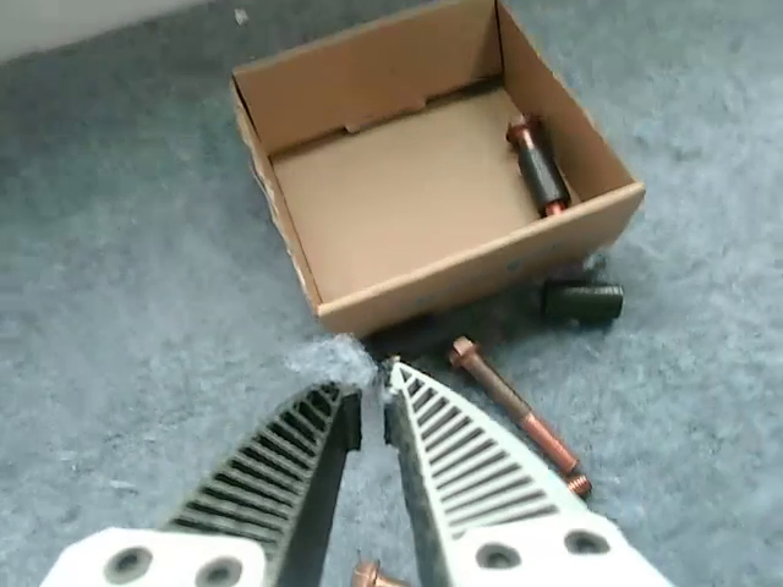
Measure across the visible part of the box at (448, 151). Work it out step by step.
True size ≈ 15.6 cm
Edges: (270, 213), (580, 106)
Size in pixels = √((580 - 270)² + (213 - 106)²) = 328 px
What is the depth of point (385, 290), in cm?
22.5
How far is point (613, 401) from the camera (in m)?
0.250
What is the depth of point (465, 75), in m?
0.324
